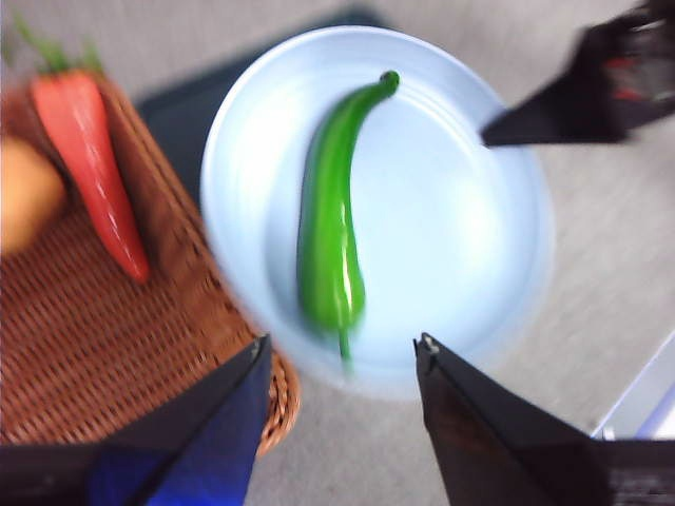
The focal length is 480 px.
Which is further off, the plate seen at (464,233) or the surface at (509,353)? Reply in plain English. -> Looking at the plate seen at (464,233) and the surface at (509,353), the one further back is the surface at (509,353).
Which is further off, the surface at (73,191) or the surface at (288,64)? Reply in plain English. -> Looking at the surface at (73,191) and the surface at (288,64), the one further back is the surface at (73,191).
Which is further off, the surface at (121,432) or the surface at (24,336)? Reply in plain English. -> Looking at the surface at (121,432) and the surface at (24,336), the one further back is the surface at (24,336).
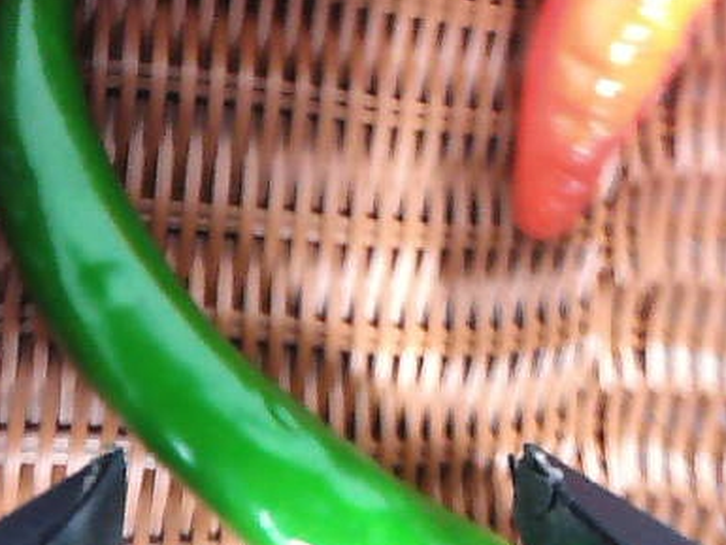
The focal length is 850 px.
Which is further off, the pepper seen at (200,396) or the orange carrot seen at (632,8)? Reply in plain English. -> Looking at the pepper seen at (200,396) and the orange carrot seen at (632,8), the one further back is the orange carrot.
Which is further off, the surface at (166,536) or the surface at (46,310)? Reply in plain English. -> Looking at the surface at (166,536) and the surface at (46,310), the one further back is the surface at (166,536).
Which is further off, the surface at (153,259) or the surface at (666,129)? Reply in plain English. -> Looking at the surface at (153,259) and the surface at (666,129), the one further back is the surface at (666,129).
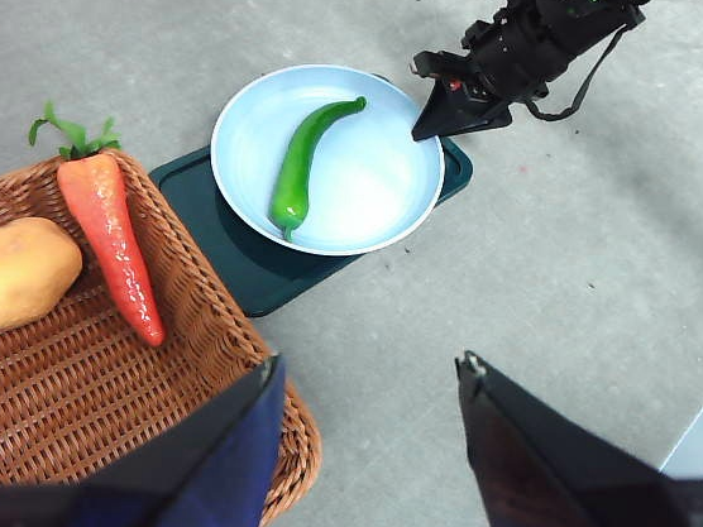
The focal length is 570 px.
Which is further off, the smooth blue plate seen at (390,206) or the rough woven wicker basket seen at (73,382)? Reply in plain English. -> Looking at the smooth blue plate seen at (390,206) and the rough woven wicker basket seen at (73,382), the one further back is the smooth blue plate.
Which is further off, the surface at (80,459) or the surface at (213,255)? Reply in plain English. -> Looking at the surface at (80,459) and the surface at (213,255), the one further back is the surface at (213,255).
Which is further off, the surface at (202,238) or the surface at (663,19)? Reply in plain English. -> Looking at the surface at (202,238) and the surface at (663,19), the one further back is the surface at (663,19).
